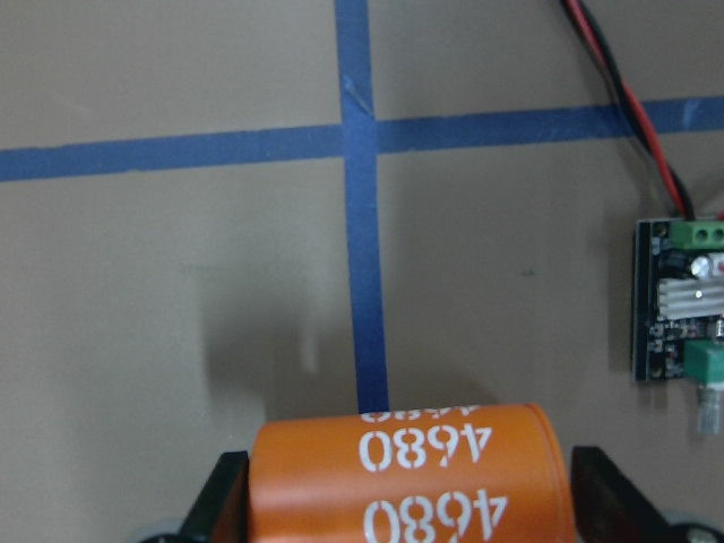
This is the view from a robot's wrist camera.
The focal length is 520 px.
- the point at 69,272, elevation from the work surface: 0.0 cm
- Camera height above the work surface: 16.7 cm
